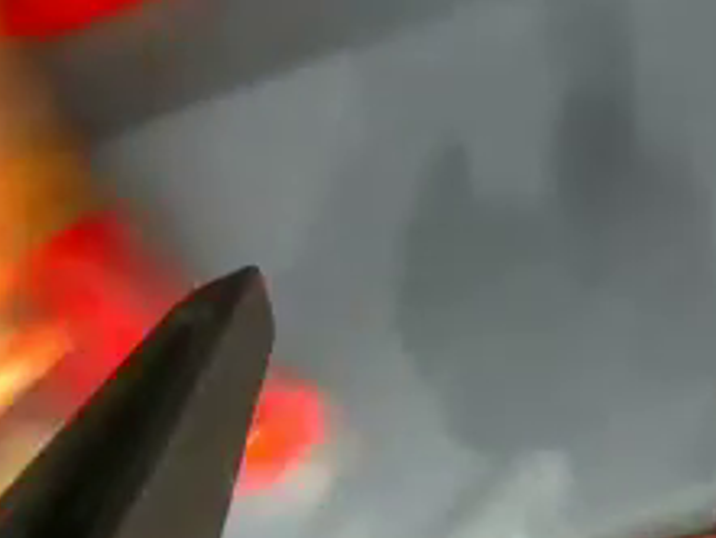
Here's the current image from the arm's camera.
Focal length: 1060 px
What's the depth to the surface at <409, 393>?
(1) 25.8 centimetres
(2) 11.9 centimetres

1

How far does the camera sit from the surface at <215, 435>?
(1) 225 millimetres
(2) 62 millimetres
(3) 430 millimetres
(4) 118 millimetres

4

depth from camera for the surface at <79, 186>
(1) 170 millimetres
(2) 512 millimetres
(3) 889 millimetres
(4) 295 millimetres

4

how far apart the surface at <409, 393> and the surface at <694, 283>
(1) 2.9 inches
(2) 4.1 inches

1

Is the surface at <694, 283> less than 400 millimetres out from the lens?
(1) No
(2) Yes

2

